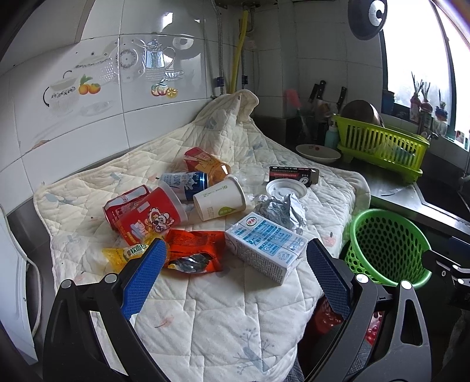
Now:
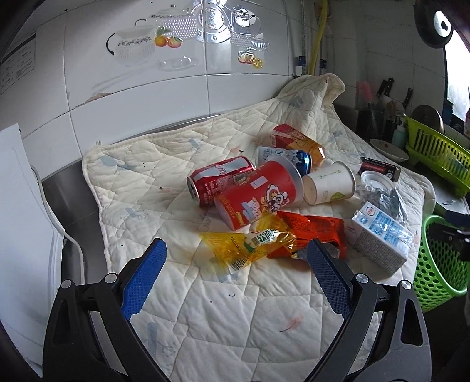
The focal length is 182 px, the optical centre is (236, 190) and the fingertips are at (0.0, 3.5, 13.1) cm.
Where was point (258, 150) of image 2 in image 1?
[160, 177]
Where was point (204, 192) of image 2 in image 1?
[112, 218]
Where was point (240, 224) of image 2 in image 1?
[133, 242]
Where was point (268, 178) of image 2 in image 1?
[151, 202]
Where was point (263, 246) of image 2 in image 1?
[135, 256]
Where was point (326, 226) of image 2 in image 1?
[204, 240]
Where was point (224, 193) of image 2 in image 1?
[120, 218]
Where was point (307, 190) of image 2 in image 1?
[197, 208]
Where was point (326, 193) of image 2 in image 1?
[211, 209]
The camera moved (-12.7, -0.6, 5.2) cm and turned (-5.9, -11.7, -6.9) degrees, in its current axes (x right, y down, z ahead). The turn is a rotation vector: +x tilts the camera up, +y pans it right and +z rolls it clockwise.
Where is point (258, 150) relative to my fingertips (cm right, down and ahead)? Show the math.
Same point in image 1: (160, 177)
Lens distortion: too large to triangulate
Depth by eye: about 35.2 cm
Right of the camera: about 4.4 cm
Down from the camera: about -7.8 cm
From the fingertips = (right, down, depth) - fingertips = (4.4, -7.8, 35.2) - (0.0, 3.5, 13.1) = (4.4, -11.3, 22.1) cm
Would closing now pinch that exact spot? no
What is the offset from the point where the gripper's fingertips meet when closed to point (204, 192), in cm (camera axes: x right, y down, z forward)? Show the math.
Same point in image 1: (112, 218)
Lens distortion: too large to triangulate
Depth by eye: about 27.7 cm
Right of the camera = (x - centre x) * depth / focal length = (204 - 236) * 27.7 / 182 = -4.9 cm
Down from the camera = (y - centre y) * depth / focal length = (192 - 190) * 27.7 / 182 = 0.3 cm
From the fingertips = (right, down, depth) - fingertips = (-4.9, 0.3, 27.7) - (0.0, 3.5, 13.1) = (-4.9, -3.2, 14.6) cm
Would closing now pinch that exact spot? no
